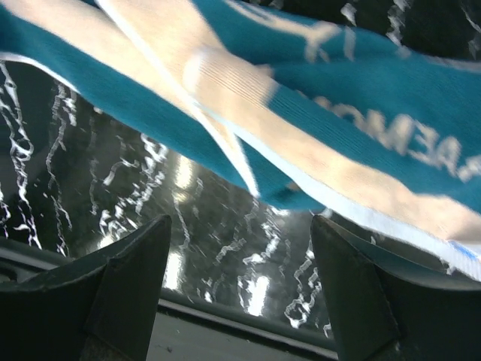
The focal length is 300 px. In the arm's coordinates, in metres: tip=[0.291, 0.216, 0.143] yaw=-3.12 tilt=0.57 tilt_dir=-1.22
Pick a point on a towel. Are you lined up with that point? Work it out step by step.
Towel: pixel (310, 112)
Where the gripper would land: (265, 170)
Error right in the picture: about 0.032 m
Error up in the picture: about 0.049 m
Picture right, in the arm's axes = (cos(yaw), sin(yaw)) = (cos(-3.12), sin(-3.12)) = (-1.000, -0.022)
Picture up, in the arm's axes = (-sin(yaw), cos(yaw)) = (0.022, -1.000)
Move = error right * picture right + error up * picture up = 0.032 * (-1.000, -0.022) + 0.049 * (0.022, -1.000) = (-0.031, -0.050) m
Goal = tip + move = (0.291, 0.216) + (-0.031, -0.050) = (0.260, 0.166) m
Length of the move = sqrt((-0.031)^2 + (-0.050)^2) = 0.059 m
Lined up (within 0.02 m)? 0.059 >= 0.02, so no
